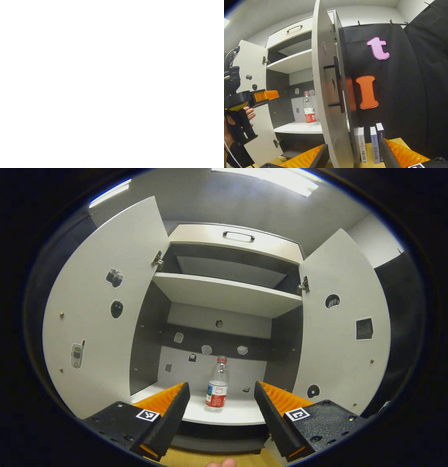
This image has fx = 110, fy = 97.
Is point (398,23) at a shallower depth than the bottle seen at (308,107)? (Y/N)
N

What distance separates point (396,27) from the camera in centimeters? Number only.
91.0

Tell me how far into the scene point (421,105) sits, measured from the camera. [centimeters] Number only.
73.4

